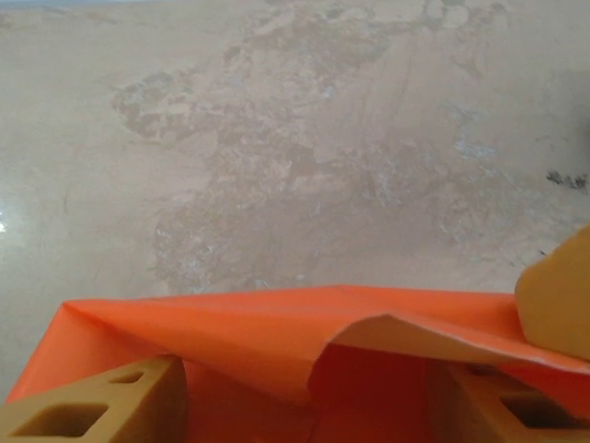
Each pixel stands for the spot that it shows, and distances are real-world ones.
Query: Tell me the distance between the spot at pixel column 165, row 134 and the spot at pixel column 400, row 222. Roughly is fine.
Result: approximately 190 mm
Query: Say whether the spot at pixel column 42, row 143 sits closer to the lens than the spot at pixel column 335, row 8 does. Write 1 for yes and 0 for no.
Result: 1
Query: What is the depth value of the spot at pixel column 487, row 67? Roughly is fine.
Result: approximately 383 mm
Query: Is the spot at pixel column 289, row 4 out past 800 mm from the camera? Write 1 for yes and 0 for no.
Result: 0
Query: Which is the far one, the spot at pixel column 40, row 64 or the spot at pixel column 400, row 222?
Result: the spot at pixel column 40, row 64
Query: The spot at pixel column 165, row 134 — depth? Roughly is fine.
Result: approximately 335 mm
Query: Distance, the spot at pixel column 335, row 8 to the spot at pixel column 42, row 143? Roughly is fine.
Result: approximately 297 mm
